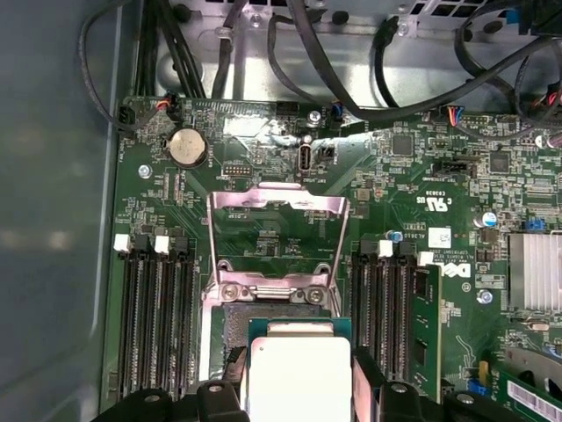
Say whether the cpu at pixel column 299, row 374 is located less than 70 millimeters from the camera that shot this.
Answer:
No
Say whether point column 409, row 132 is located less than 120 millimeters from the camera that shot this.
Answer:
No
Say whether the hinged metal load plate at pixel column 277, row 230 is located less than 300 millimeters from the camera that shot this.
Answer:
Yes
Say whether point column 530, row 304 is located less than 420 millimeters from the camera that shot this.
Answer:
Yes
